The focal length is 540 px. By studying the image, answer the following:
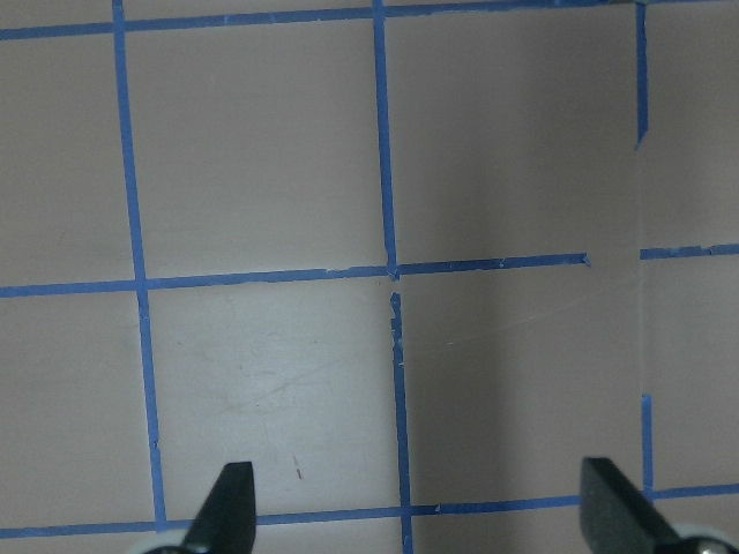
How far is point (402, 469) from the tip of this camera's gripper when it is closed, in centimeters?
38.5

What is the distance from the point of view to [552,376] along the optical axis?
51.8 cm

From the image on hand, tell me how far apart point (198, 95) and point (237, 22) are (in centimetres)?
7.5

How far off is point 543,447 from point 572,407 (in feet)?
0.156

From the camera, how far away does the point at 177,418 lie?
517 millimetres

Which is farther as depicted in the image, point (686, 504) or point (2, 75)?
point (686, 504)

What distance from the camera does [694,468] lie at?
52.6 centimetres

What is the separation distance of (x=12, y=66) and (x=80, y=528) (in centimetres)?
44.5

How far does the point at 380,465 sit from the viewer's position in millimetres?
522

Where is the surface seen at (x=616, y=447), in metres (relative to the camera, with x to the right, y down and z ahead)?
(0.238, 0.165, 0.523)

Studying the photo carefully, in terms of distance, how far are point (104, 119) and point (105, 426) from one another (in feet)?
0.956

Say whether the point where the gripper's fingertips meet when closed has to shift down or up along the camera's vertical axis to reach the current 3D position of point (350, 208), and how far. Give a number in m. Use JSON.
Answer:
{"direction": "up", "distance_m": 0.124}

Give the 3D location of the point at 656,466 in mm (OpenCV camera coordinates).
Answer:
(279, 185, 525)

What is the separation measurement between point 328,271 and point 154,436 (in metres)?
0.233

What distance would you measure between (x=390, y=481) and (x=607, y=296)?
276 millimetres

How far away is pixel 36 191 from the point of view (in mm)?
500

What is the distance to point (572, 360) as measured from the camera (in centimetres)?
51.7

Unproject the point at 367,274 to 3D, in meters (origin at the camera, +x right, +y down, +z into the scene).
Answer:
(-0.005, -0.005, 0.509)

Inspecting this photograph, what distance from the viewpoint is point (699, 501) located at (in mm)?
528

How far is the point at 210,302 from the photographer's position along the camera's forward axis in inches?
20.05

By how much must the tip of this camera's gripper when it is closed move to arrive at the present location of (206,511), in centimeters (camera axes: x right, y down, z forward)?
(-5.0, -0.6, -4.1)

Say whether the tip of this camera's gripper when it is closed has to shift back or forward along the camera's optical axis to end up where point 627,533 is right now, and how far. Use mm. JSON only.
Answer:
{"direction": "back", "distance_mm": 43}

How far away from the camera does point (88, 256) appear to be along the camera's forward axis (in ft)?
1.657
